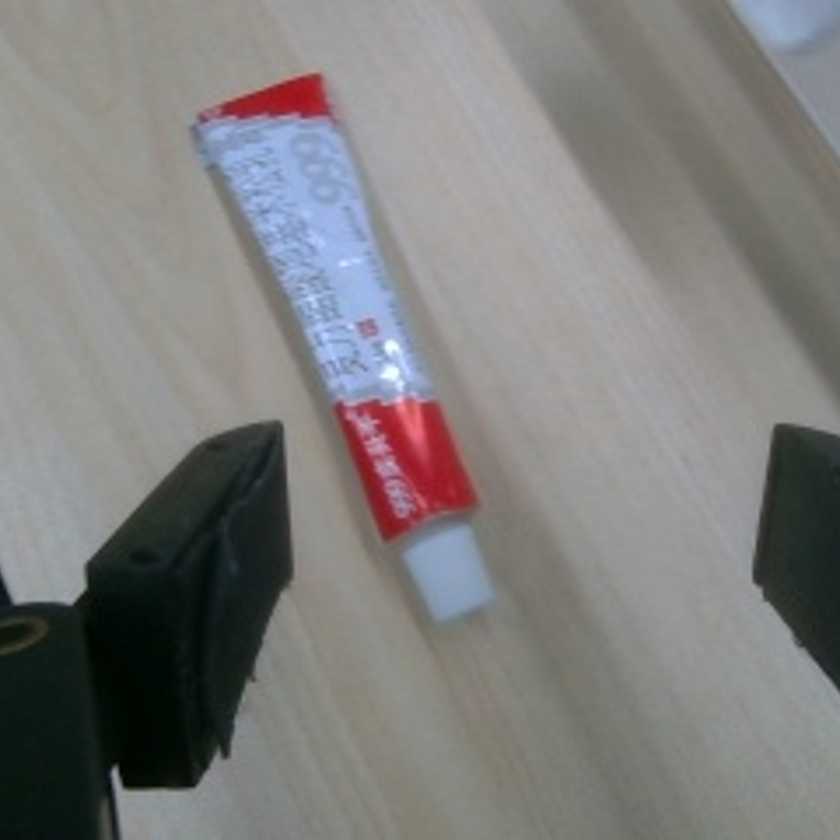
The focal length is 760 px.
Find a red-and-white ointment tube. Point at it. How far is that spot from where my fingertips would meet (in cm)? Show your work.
Where the fingertips would meet: pixel (513, 478), depth ~ 11.2 cm
Red-and-white ointment tube: pixel (271, 141), depth ~ 16.2 cm
Ahead = object depth - fingertip depth = 16.2 - 11.2 = 5.0 cm
Right of the fingertips ~ -4.8 cm
Down from the fingertips ~ -6.8 cm
Total distance = sqrt(ahead**2 + right**2 + down**2) = sqrt(5.0**2 + (-4.8)**2 + (-6.8)**2) = 9.7 cm
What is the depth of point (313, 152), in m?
0.163
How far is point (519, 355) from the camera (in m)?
0.170
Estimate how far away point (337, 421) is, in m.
0.150
